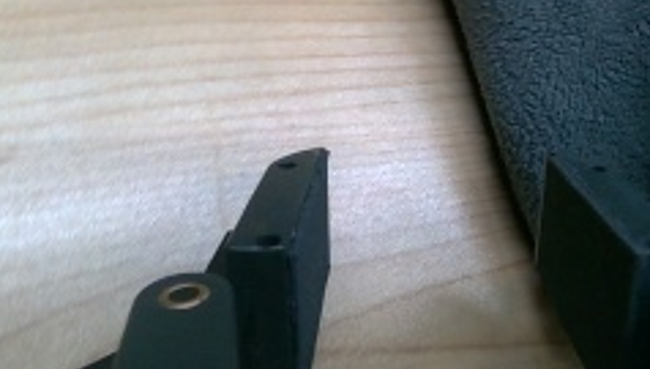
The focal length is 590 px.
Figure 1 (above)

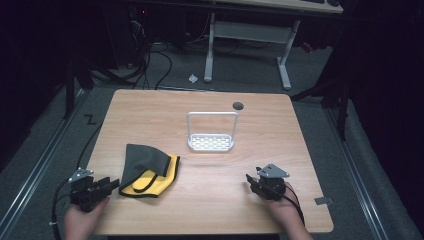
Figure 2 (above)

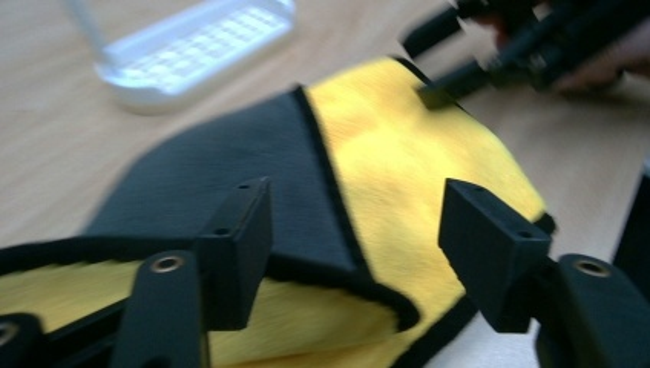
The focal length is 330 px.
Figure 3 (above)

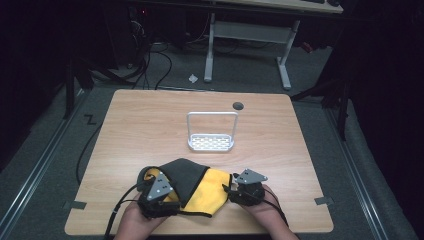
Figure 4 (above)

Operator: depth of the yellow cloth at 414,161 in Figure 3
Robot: 19.3 cm
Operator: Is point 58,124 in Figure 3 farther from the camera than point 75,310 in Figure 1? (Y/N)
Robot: Y
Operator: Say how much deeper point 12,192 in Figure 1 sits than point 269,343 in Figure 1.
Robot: 3.9 cm
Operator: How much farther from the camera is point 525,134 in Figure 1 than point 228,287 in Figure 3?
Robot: 5.7 cm
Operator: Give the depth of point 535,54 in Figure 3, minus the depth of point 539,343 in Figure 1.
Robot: 4.3 cm
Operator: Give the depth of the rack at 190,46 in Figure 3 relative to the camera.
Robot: 26.5 cm
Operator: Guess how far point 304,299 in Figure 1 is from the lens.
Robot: 8.1 cm
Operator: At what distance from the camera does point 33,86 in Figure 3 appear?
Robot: 25.4 cm
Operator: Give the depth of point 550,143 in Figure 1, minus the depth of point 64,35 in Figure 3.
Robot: -16.9 cm
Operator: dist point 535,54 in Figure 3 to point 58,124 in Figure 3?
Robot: 30.4 cm
